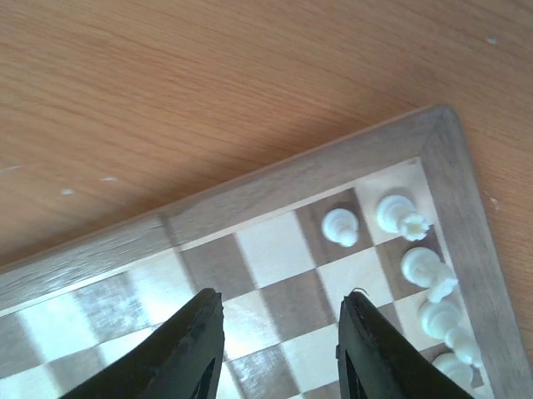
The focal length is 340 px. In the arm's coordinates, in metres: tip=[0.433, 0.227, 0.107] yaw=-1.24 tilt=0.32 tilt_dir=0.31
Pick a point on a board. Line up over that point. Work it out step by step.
Board: pixel (244, 239)
Going straight down, the gripper lands at: (284, 241)
Error right in the image ≈ -0.019 m
Error up in the image ≈ 0.001 m
Image right, in the arm's axes = (cos(yaw), sin(yaw)) = (cos(-1.24), sin(-1.24)) = (0.325, -0.946)
Image up, in the arm's axes = (-sin(yaw), cos(yaw)) = (0.946, 0.325)
Move = error right * image right + error up * image up = -0.019 * (0.325, -0.946) + 0.001 * (0.946, 0.325) = (-0.005, 0.018) m
New position = tip + move = (0.433, 0.227) + (-0.005, 0.018) = (0.428, 0.245) m
Distance to move = sqrt((-0.005)^2 + 0.018^2) = 0.019 m
Already lined up (within 0.02 m)? 0.019 < 0.02, so yes
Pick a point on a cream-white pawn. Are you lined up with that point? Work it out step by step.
Cream-white pawn: pixel (339, 224)
Going straight down, the gripper lands at: (284, 241)
Error right in the image ≈ 0.025 m
Error up in the image ≈ 0.009 m
Image right, in the arm's axes = (cos(yaw), sin(yaw)) = (cos(-1.24), sin(-1.24)) = (0.325, -0.946)
Image up, in the arm's axes = (-sin(yaw), cos(yaw)) = (0.946, 0.325)
Move = error right * image right + error up * image up = 0.025 * (0.325, -0.946) + 0.009 * (0.946, 0.325) = (0.017, -0.021) m
New position = tip + move = (0.433, 0.227) + (0.017, -0.021) = (0.450, 0.206) m
Distance to move = sqrt(0.017^2 + (-0.021)^2) = 0.027 m
Lined up (within 0.02 m)? 0.027 >= 0.02, so no
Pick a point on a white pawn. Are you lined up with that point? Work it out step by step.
White pawn: pixel (415, 223)
Going straight down, the gripper lands at: (284, 241)
Error right in the image ≈ 0.052 m
Error up in the image ≈ 0.015 m
Image right, in the arm's axes = (cos(yaw), sin(yaw)) = (cos(-1.24), sin(-1.24)) = (0.325, -0.946)
Image up, in the arm's axes = (-sin(yaw), cos(yaw)) = (0.946, 0.325)
Move = error right * image right + error up * image up = 0.052 * (0.325, -0.946) + 0.015 * (0.946, 0.325) = (0.031, -0.044) m
New position = tip + move = (0.433, 0.227) + (0.031, -0.044) = (0.464, 0.183) m
Distance to move = sqrt(0.031^2 + (-0.044)^2) = 0.054 m
Lined up (within 0.02 m)? 0.054 >= 0.02, so no
